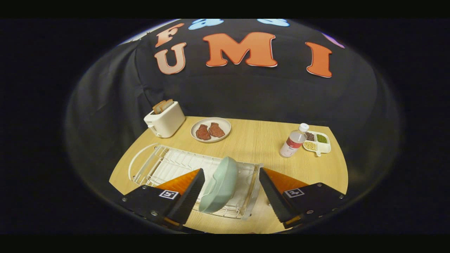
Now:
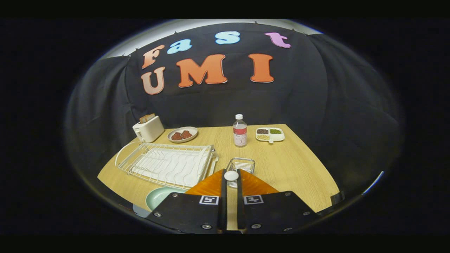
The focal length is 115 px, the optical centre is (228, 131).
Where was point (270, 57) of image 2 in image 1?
[329, 51]
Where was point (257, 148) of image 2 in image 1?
[302, 161]
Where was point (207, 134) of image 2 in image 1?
[243, 133]
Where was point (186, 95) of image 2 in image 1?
[216, 77]
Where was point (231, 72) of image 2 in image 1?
[283, 56]
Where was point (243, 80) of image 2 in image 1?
[297, 69]
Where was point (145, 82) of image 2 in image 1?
[159, 60]
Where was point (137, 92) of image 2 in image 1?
[151, 72]
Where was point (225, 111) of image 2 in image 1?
[267, 102]
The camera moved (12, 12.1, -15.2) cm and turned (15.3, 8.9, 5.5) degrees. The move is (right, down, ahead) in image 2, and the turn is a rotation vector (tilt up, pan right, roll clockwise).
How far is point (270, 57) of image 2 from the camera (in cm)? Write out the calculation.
In image 1: (329, 51)
Lens distortion: too large to triangulate
Estimated depth ≈ 52.6 cm
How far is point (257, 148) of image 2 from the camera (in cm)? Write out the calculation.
In image 1: (302, 161)
Lens distortion: too large to triangulate
Estimated depth ≈ 51.3 cm
